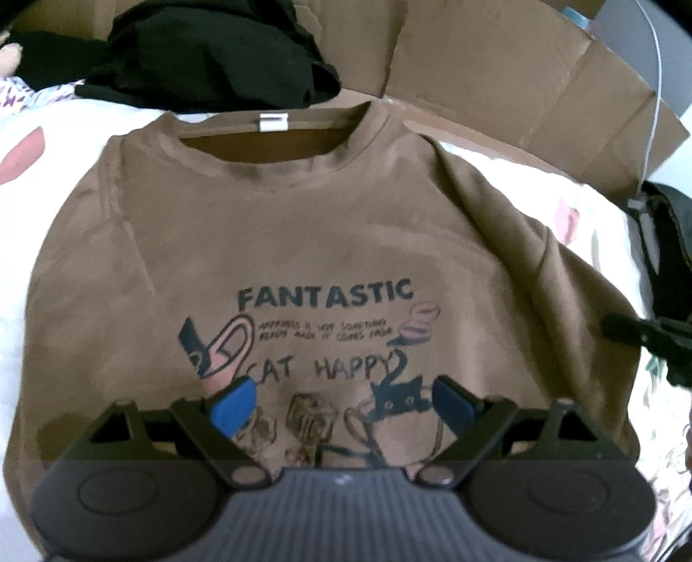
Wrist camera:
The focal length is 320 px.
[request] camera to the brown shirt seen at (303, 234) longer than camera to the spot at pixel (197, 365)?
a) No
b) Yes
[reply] b
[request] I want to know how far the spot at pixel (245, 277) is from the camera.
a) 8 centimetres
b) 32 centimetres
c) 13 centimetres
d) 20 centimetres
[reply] d
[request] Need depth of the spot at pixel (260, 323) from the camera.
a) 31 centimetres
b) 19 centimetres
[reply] b
